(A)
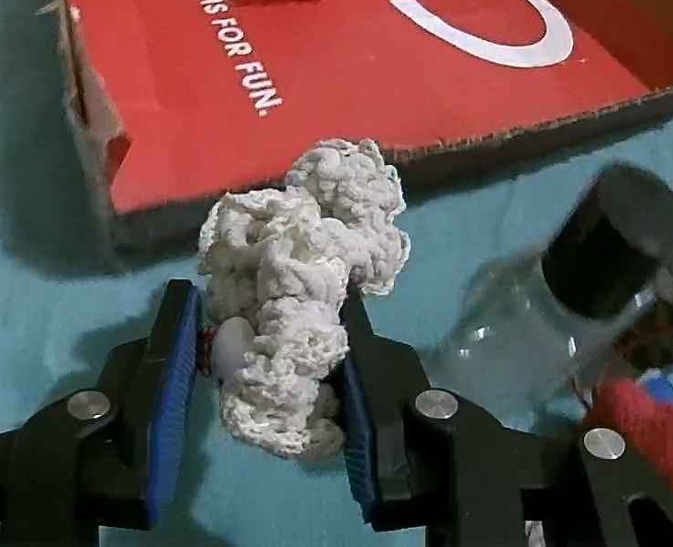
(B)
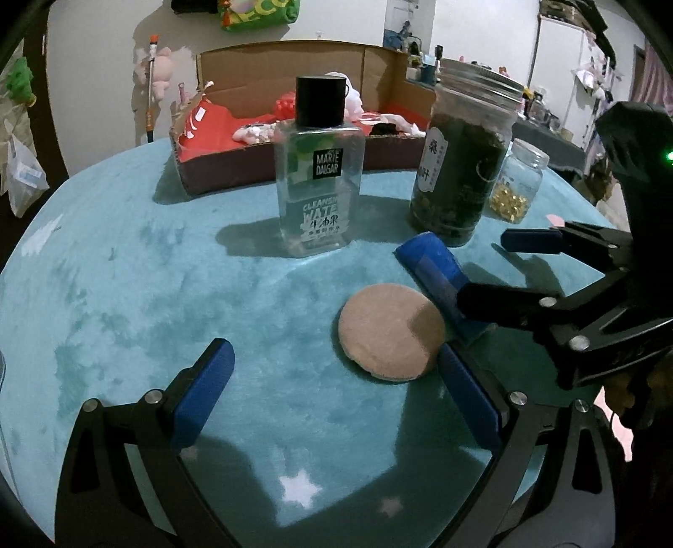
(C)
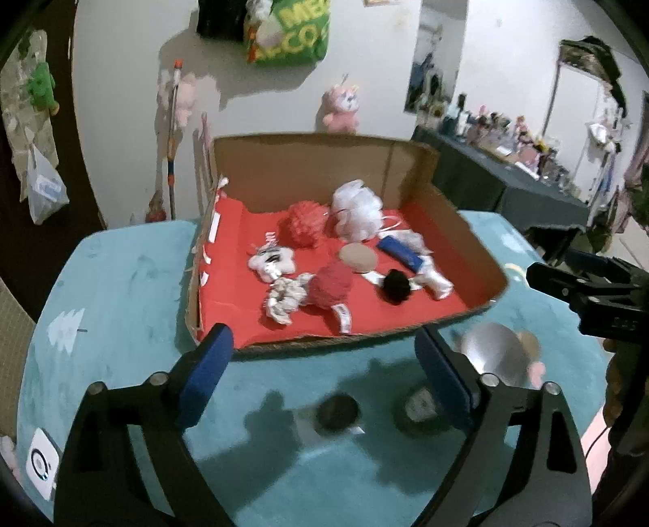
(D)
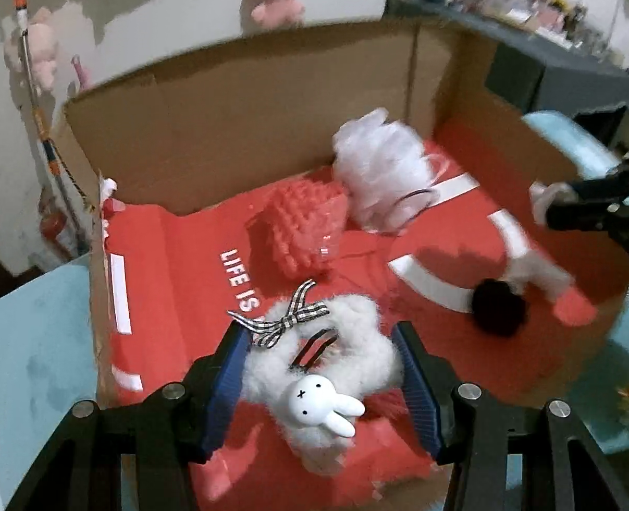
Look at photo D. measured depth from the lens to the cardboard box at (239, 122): 0.22 m
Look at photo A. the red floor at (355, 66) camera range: 0.26 m
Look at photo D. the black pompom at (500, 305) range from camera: 0.18 m
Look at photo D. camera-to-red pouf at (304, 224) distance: 0.19 m
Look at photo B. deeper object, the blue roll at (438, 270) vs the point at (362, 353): the blue roll at (438, 270)
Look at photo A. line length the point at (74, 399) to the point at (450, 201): 0.18 m
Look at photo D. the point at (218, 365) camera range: 0.09 m
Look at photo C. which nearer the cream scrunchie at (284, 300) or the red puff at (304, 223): the cream scrunchie
